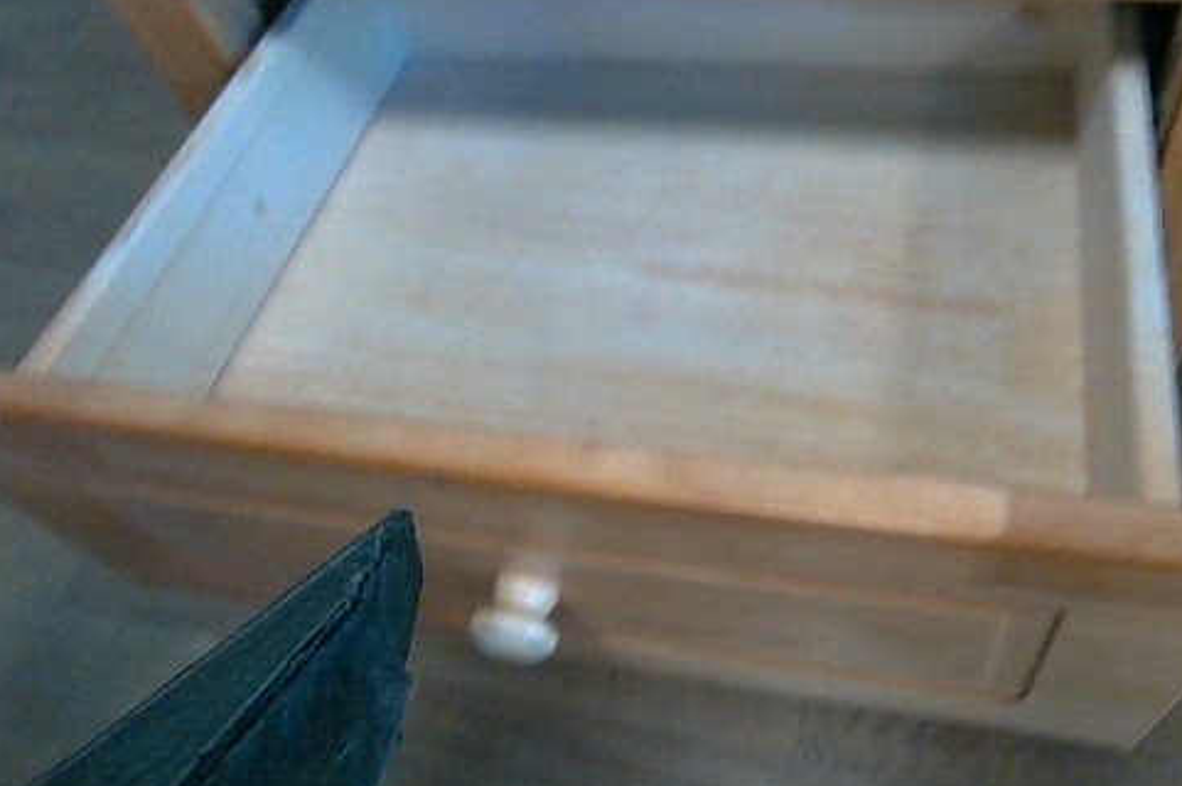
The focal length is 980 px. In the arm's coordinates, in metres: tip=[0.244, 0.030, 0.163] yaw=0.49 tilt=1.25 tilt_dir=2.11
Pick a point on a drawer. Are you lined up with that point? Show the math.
Drawer: at (672, 494)
Spot straight below the gripper: below the picture
Offset right in the picture ≈ -0.034 m
Offset up in the picture ≈ 0.069 m
Picture right, in the arm's axes = (cos(yaw), sin(yaw)) = (cos(0.49), sin(0.49)) = (0.882, 0.471)
Picture up, in the arm's axes = (-sin(yaw), cos(yaw)) = (-0.471, 0.882)
Move = offset right * picture right + offset up * picture up = -0.034 * (0.882, 0.471) + 0.069 * (-0.471, 0.882) = (-0.062, 0.045) m
New position = tip + move = (0.244, 0.030) + (-0.062, 0.045) = (0.182, 0.075) m
Length of the move = sqrt((-0.062)^2 + 0.045^2) = 0.077 m
Lined up (within 0.02 m)? 0.077 >= 0.02, so no
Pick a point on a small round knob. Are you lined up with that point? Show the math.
Small round knob: at (517, 625)
Spot straight below the gripper: below the picture
Offset right in the picture ≈ -0.087 m
Offset up in the picture ≈ 0.066 m
Picture right, in the arm's axes = (cos(yaw), sin(yaw)) = (cos(0.49), sin(0.49)) = (0.882, 0.471)
Picture up, in the arm's axes = (-sin(yaw), cos(yaw)) = (-0.471, 0.882)
Move = offset right * picture right + offset up * picture up = -0.087 * (0.882, 0.471) + 0.066 * (-0.471, 0.882) = (-0.108, 0.017) m
New position = tip + move = (0.244, 0.030) + (-0.108, 0.017) = (0.136, 0.047) m
Length of the move = sqrt((-0.108)^2 + 0.017^2) = 0.109 m
Lined up (within 0.02 m)? 0.109 >= 0.02, so no
